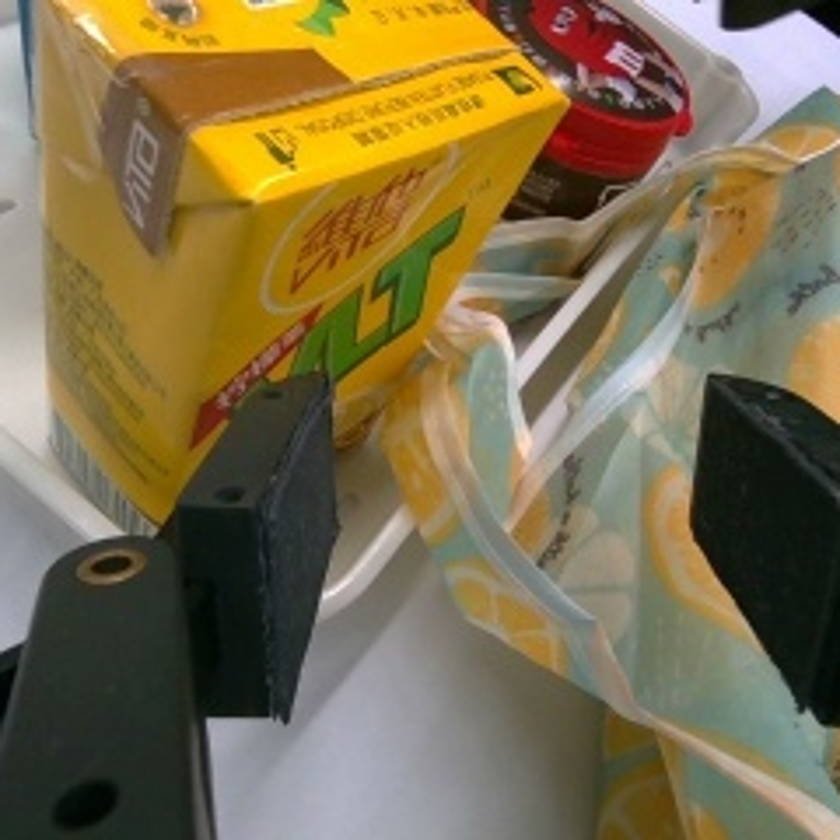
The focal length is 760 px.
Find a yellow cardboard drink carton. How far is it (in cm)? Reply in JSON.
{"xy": [260, 225], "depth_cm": 8.7}
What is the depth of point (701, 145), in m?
0.332
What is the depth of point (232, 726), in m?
0.158
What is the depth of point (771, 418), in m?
0.086
